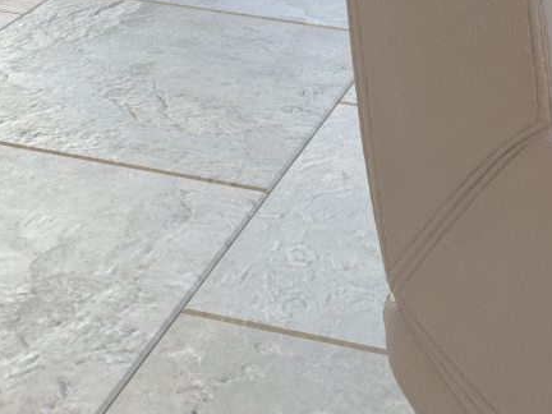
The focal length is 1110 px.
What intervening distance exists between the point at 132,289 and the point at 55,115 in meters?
0.56

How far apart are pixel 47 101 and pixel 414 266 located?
133 centimetres

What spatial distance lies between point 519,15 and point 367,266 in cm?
88

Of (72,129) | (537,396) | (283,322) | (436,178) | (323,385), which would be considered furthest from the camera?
(72,129)

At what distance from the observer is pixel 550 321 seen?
0.64 meters

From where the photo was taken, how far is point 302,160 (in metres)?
1.80

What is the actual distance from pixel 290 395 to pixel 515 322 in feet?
2.06

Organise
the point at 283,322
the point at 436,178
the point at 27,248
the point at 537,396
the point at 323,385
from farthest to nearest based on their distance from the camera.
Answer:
the point at 27,248
the point at 283,322
the point at 323,385
the point at 436,178
the point at 537,396

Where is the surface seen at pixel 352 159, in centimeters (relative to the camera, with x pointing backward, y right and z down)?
(-181, 12, -7)

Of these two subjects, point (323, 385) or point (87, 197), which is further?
point (87, 197)

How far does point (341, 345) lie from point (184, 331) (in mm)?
195

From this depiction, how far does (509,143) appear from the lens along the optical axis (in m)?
0.67

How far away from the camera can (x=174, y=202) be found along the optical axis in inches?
65.8

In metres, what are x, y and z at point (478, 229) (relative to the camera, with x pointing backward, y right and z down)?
(-0.70, 0.13, 0.01)

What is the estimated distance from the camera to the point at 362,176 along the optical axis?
176 centimetres

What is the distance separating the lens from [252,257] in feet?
5.04

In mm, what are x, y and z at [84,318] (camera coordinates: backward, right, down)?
(-1399, -238, 139)

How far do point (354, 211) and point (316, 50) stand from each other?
25.0 inches

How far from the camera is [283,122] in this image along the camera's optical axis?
6.33 feet

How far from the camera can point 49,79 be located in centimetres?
206

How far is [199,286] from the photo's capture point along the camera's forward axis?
4.85 ft

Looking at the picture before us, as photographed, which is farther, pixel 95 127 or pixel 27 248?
pixel 95 127

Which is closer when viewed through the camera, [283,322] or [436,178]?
[436,178]
